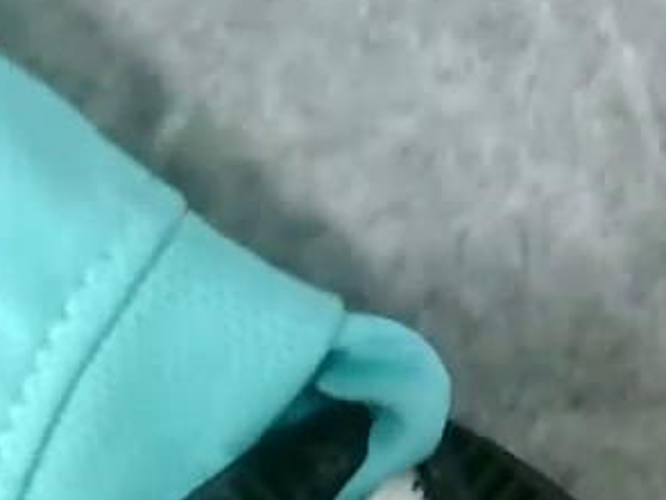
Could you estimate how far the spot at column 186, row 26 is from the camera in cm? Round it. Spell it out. eleven centimetres
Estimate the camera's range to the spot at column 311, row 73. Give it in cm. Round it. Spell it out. eleven centimetres
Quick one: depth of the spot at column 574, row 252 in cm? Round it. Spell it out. twelve centimetres
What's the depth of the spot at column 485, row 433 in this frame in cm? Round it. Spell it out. twelve centimetres
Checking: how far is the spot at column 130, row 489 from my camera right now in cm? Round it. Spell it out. eleven centimetres
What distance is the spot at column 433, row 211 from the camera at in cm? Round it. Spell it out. twelve centimetres
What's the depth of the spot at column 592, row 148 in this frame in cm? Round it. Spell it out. eleven centimetres
